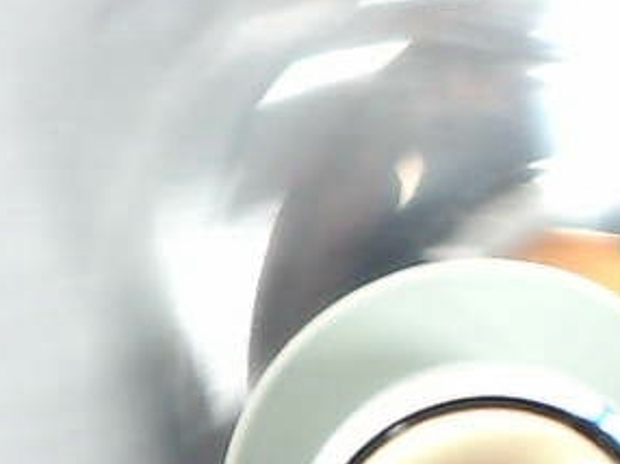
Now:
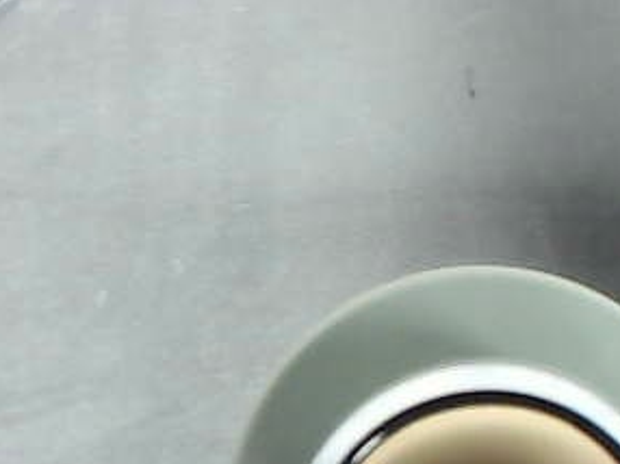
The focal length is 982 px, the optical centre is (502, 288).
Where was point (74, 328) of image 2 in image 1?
out of view
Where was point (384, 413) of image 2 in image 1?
moved
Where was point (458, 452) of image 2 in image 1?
moved
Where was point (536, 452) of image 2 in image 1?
moved
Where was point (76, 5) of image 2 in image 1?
out of view
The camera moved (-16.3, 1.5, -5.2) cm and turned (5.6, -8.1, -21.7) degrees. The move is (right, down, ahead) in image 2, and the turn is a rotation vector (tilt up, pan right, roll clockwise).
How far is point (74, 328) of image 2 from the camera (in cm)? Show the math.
Match in image 1: out of view, so can't triangulate
Depth ≈ 44.8 cm
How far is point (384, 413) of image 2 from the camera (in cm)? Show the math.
Match in image 1: it moved, so can't triangulate
Depth ≈ 10.8 cm
